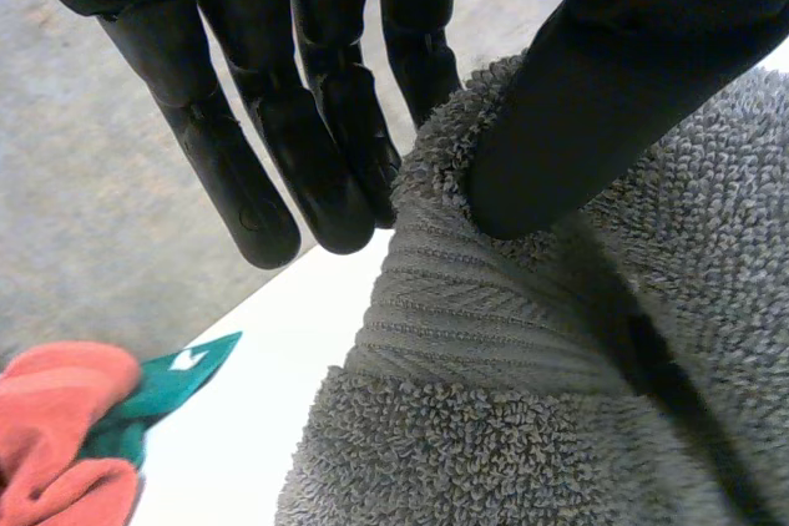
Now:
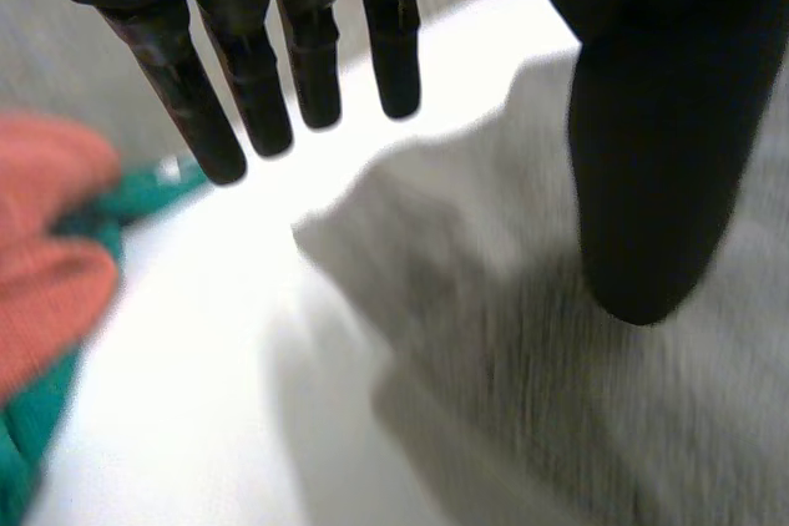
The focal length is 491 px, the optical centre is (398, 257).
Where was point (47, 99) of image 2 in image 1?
[80, 312]
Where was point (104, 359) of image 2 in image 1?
out of view
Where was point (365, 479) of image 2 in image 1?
out of view
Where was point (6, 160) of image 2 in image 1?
[45, 391]
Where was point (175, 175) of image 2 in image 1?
[187, 364]
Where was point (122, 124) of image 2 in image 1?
[142, 320]
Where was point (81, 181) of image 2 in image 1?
[106, 396]
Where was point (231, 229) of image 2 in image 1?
[229, 426]
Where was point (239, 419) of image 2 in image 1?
out of view
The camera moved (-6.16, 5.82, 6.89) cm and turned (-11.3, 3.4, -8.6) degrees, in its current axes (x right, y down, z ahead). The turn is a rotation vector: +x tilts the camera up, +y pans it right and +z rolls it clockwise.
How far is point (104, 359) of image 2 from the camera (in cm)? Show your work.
In image 1: out of view, so can't triangulate
Depth by eye ≈ 29.3 cm
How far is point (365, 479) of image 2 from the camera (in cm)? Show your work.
In image 1: out of view, so can't triangulate
Depth by eye ≈ 16.7 cm
